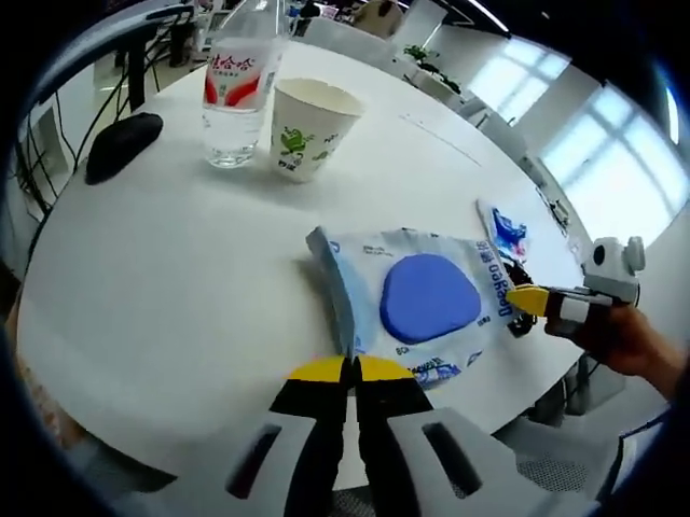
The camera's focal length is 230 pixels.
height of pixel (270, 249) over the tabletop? It's 0.0 centimetres up.
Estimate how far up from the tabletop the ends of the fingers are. I'd estimate 2.0 centimetres.
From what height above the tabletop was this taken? The camera is at 14.2 centimetres.
